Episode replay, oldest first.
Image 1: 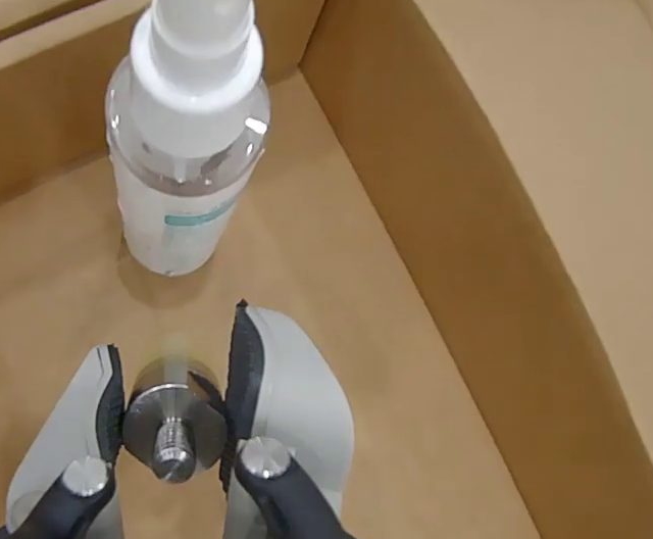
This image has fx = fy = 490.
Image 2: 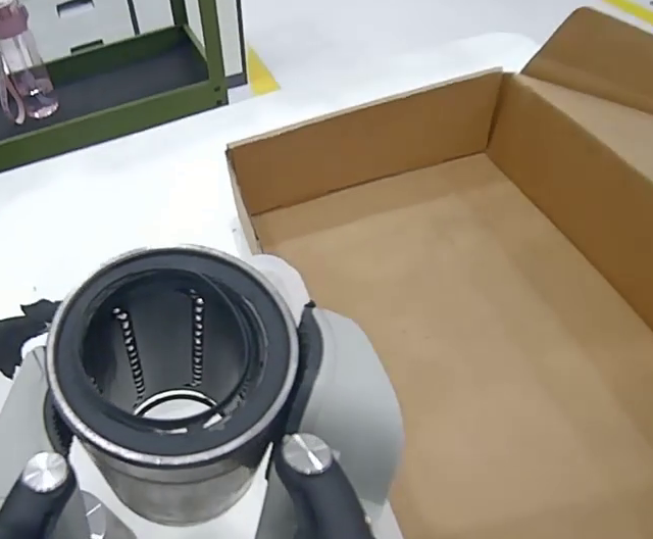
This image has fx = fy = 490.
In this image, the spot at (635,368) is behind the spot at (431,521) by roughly 6 centimetres.
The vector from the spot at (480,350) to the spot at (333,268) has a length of 11 centimetres.
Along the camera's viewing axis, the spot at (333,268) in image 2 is 37 centimetres out.
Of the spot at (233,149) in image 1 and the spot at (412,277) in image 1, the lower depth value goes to the spot at (233,149) in image 1.
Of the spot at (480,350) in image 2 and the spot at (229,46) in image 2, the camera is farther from the spot at (229,46) in image 2.
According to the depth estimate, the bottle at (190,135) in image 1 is 10 centimetres from the camera.
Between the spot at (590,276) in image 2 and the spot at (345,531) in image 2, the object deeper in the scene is the spot at (590,276) in image 2.
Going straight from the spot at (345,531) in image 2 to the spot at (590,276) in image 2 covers 33 centimetres.
